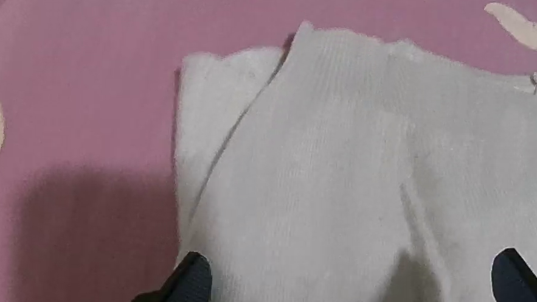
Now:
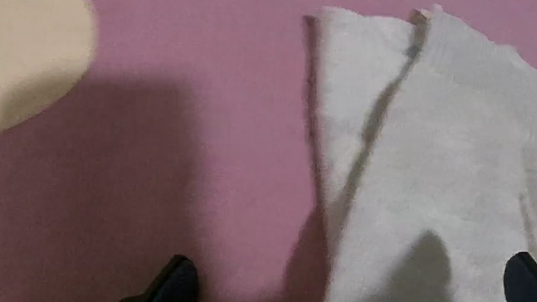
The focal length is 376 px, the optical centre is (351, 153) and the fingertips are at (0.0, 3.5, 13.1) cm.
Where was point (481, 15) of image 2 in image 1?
[369, 20]
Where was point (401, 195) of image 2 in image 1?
[240, 216]
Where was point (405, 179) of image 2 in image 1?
[246, 199]
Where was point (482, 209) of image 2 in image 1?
[346, 209]
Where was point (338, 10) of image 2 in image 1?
[196, 56]
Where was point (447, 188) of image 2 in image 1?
[298, 197]
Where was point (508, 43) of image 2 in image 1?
[403, 39]
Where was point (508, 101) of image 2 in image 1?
[381, 97]
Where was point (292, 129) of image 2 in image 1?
[159, 172]
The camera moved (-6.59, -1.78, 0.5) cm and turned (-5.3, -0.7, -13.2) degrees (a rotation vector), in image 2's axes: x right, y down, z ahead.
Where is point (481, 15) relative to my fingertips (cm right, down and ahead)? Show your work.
Match in image 1: (369, 20)
Lens distortion: too large to triangulate
Estimated depth ≈ 30.0 cm
Right of the camera ≈ 11.5 cm
Down from the camera ≈ -12.1 cm
Offset = (right, down, depth) - fingertips = (11.5, -12.1, 30.0) - (0.0, 3.5, 13.1) = (11.5, -15.6, 16.9) cm
Is that point where the fingertips would close? no
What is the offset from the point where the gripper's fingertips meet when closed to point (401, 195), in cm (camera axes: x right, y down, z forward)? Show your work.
Match in image 1: (240, 216)
Lens distortion: small
Without the rotation = (240, 216) rotated by (5.3, 0.7, 13.2) degrees = (238, 155)
Parallax in x = 238 - 401 = -163 px
Pixels from centre = 238 - 351 = -113 px
Depth = (focal length * move right - pixels from centre * move ahead) / parallax = (376 * (-6.59) - (-113) * 0.5) / (-163) = (-2477.84 - (-56.5)) / (-163) = -2421.34 / (-163) = 14.9 cm
Right of the camera = (x - centre x) * depth / focal length = (401 - 351) * 14.9 / 376 = 2.0 cm
Down from the camera = (y - centre y) * depth / focal length = (195 - 153) * 14.9 / 376 = 1.7 cm
Offset = (right, down, depth) - fingertips = (2.0, 1.7, 14.9) - (0.0, 3.5, 13.1) = (2.0, -1.8, 1.8) cm
Is that point where the fingertips would close? no
